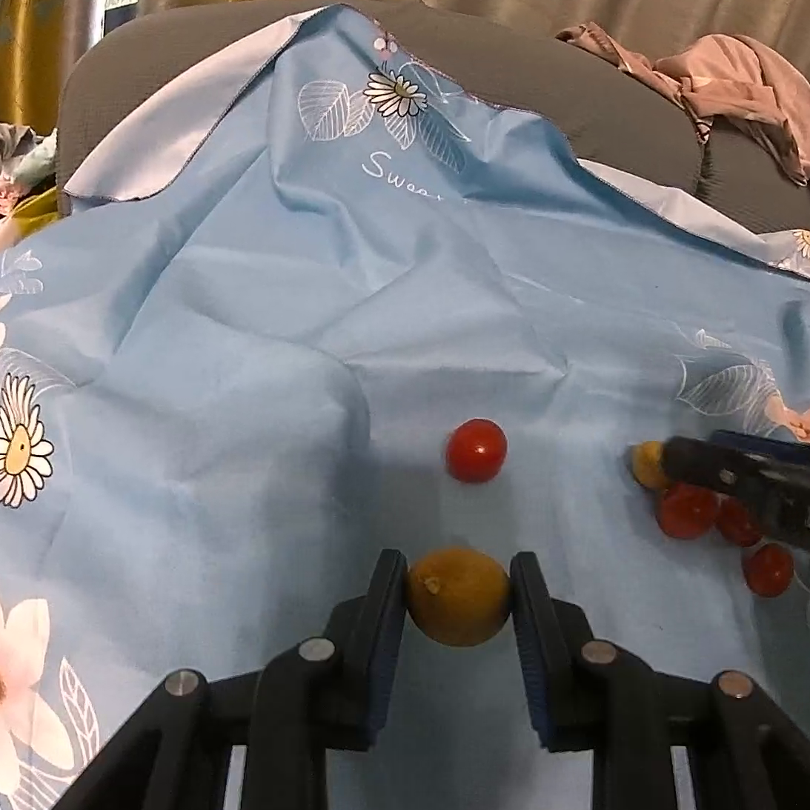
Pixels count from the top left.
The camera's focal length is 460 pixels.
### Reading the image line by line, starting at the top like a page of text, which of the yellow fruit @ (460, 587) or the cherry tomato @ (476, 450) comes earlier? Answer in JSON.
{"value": "the cherry tomato"}

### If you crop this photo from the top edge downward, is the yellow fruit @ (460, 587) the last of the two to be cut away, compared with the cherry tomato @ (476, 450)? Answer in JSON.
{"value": "yes"}

